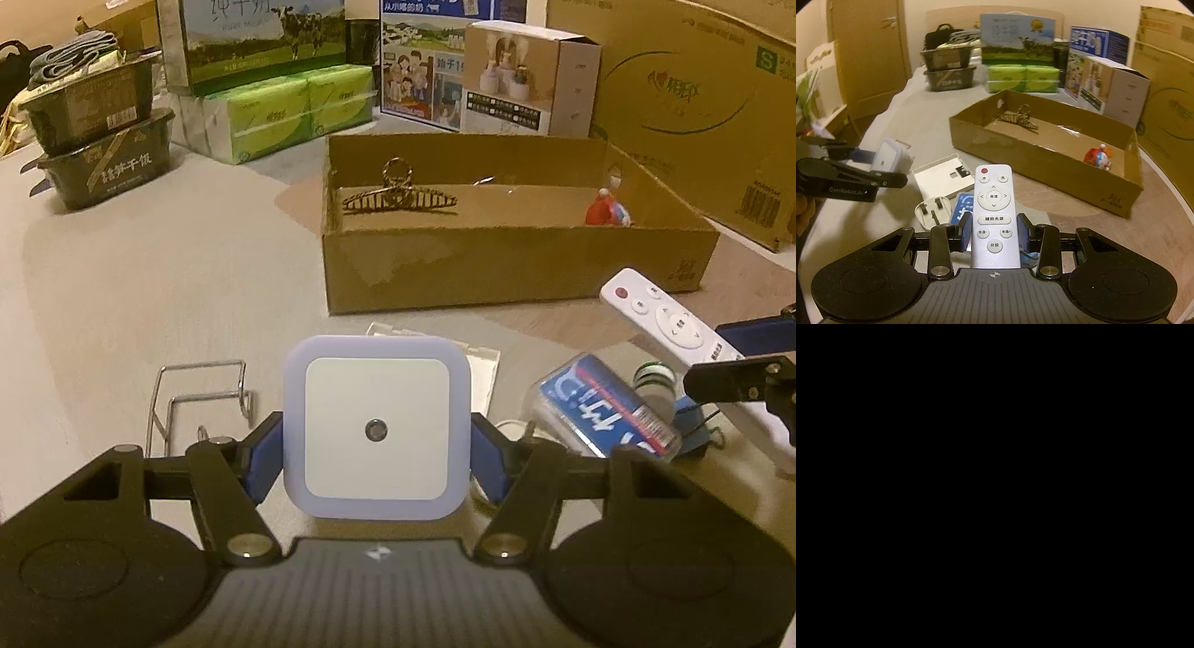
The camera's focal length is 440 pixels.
Q1. Depth estimate for the square white night light seen at (376,428), please. Reply in plain English.
A1. From the viewpoint of this photo, the square white night light seen at (376,428) is 13.6 centimetres away.

Q2. Measure the straight-line distance from the remote seen at (675,328) to the square white night light seen at (376,428). Reply in plain English.
A2. In the real scene, the remote seen at (675,328) and the square white night light seen at (376,428) are separated by 15.4 centimetres, point to point.

Q3. Compare the depth of the open shallow cardboard box seen at (505,266) and the remote seen at (675,328). Which is farther? Reply in plain English.
A3. In this photo, of the open shallow cardboard box seen at (505,266) and the remote seen at (675,328), the more distant one is the open shallow cardboard box.

Q4. Could you estimate how far the spot at (184,235) is from the camera? Reply in plain English.
A4. Looking through the camera, the spot at (184,235) is about 38.6 centimetres away.

Q5. Work out how far the spot at (618,0) is from the camera's viewpoint. Reply in plain English.
A5. From the viewpoint of this photo, the spot at (618,0) is 38.6 centimetres away.

